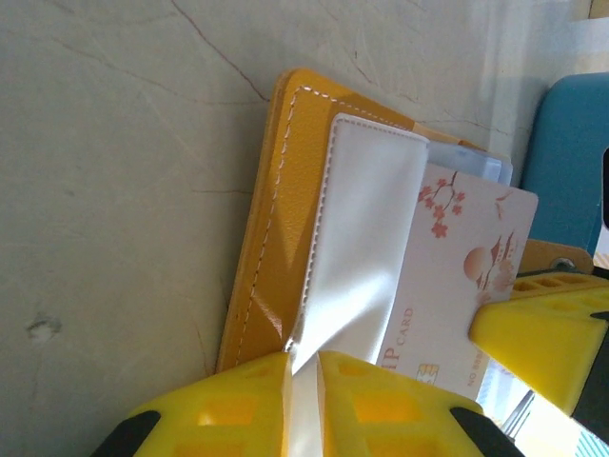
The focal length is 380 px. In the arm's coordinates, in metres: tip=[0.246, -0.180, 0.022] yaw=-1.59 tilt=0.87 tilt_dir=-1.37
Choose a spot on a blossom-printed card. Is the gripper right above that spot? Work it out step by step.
Blossom-printed card: pixel (472, 221)
Where the gripper would land: (302, 371)
Error right in the image ≈ 0.068 m
Error up in the image ≈ 0.027 m
Image right, in the arm's axes = (cos(yaw), sin(yaw)) = (cos(-1.59), sin(-1.59)) = (-0.019, -1.000)
Image up, in the arm's axes = (-sin(yaw), cos(yaw)) = (1.000, -0.019)
Move = error right · image right + error up · image up = 0.068 · (-0.019, -1.000) + 0.027 · (1.000, -0.019) = (0.026, -0.069) m
Goal = tip + move = (0.246, -0.180) + (0.026, -0.069) = (0.272, -0.249) m
Length of the move = √(0.026² + (-0.069)²) = 0.074 m
Lined up (within 0.02 m)? 0.074 ≥ 0.02, so no
